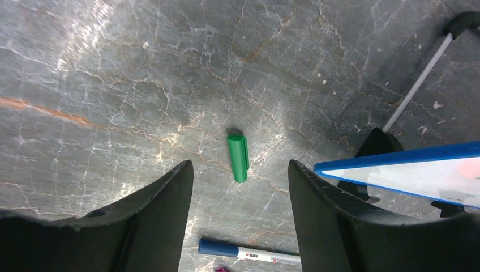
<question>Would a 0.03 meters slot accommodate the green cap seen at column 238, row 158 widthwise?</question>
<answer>Yes.</answer>
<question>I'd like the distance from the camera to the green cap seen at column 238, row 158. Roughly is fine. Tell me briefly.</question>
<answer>0.18 meters.</answer>
